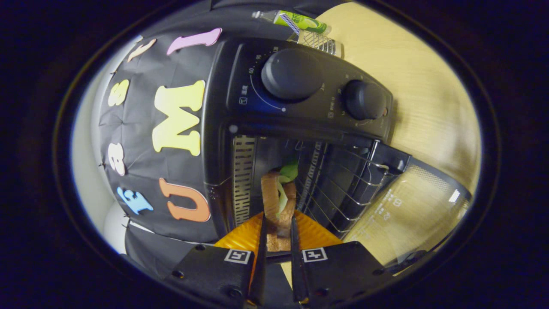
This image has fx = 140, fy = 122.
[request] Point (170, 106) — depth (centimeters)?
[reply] 45.5cm
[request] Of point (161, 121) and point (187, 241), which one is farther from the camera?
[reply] point (187, 241)
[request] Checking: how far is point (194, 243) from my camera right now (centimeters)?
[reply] 66.2cm
